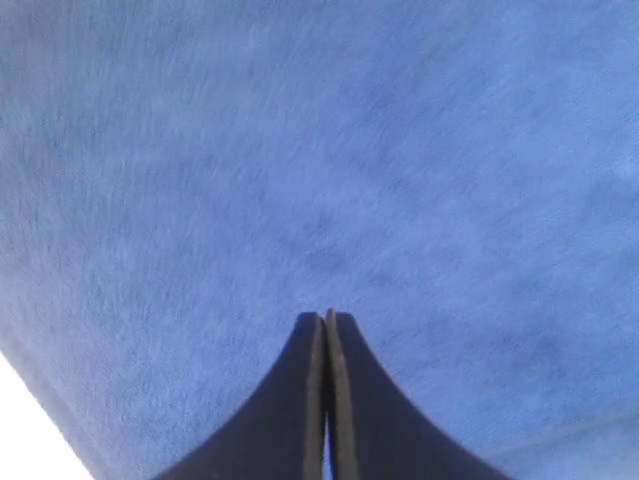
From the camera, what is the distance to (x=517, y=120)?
0.159 m

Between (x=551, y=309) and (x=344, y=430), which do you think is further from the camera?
(x=551, y=309)

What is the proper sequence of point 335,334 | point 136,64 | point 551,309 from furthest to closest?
point 551,309
point 136,64
point 335,334

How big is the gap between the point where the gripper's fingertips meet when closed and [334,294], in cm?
4.0

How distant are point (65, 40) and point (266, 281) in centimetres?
8.8

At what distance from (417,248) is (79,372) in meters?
0.112

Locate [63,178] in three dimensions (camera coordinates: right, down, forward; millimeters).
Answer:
(-72, -11, 141)

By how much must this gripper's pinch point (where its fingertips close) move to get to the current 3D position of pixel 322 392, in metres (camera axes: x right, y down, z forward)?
(-0.001, -0.002, -0.034)

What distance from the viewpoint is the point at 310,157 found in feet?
0.495

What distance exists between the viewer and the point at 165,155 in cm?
14.4

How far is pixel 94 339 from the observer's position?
150mm

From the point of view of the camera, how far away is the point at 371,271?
16.0 cm

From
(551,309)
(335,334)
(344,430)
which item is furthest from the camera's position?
(551,309)

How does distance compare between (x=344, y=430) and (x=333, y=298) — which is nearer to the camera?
(x=344, y=430)

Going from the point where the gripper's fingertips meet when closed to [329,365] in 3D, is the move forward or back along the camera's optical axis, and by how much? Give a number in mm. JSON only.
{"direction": "back", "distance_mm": 29}

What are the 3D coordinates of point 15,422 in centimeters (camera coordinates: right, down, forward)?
(-9.1, 6.2, 15.0)

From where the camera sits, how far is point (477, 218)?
0.533 feet

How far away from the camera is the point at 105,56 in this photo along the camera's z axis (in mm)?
138

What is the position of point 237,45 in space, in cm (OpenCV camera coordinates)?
(-2.3, -4.9, 14.2)

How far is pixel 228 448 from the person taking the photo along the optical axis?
0.065 meters

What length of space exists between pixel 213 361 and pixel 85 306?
0.137 ft

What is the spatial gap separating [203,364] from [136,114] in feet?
0.259

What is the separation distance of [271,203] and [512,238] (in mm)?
82

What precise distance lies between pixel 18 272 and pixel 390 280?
11.2 centimetres

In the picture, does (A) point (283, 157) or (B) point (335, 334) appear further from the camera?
(A) point (283, 157)

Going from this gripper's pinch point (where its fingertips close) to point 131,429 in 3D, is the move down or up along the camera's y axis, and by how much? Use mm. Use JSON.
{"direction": "down", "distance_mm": 34}

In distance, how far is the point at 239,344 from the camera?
6.18 inches
